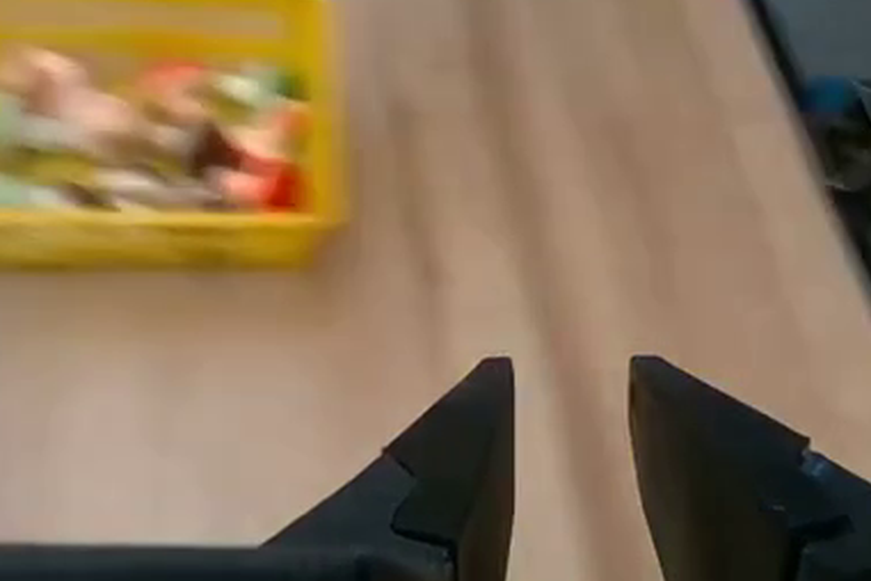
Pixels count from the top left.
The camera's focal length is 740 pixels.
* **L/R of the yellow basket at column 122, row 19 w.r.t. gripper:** Left
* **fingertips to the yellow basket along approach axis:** 22.1 cm
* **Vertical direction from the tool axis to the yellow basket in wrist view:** Up
